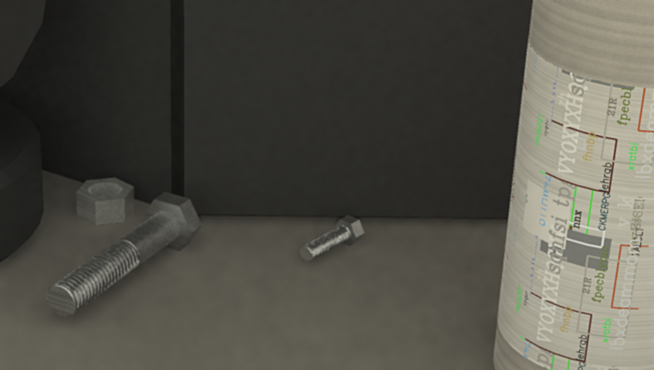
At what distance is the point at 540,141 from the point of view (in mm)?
407

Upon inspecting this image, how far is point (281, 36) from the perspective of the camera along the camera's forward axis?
0.510 meters

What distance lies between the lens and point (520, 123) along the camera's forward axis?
420mm

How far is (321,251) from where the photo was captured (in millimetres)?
514

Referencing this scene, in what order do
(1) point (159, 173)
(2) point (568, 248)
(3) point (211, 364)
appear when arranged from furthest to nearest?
(1) point (159, 173) → (3) point (211, 364) → (2) point (568, 248)

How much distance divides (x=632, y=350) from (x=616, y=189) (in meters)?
0.054

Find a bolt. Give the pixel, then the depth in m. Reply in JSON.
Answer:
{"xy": [338, 236], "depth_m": 0.521}

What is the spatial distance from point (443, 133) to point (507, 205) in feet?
0.133

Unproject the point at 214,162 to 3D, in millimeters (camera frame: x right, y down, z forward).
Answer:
(-42, -9, 530)

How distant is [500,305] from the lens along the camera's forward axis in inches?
17.60

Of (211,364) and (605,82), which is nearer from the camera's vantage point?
(605,82)

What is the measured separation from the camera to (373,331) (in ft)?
1.553

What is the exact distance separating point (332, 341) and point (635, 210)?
118mm

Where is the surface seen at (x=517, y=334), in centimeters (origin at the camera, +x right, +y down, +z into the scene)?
(5.9, 4.7, 43.6)

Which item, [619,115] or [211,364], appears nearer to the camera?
[619,115]

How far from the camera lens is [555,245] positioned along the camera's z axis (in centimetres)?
41.2

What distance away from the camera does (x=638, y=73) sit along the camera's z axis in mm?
381

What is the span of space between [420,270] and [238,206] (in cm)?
7.7
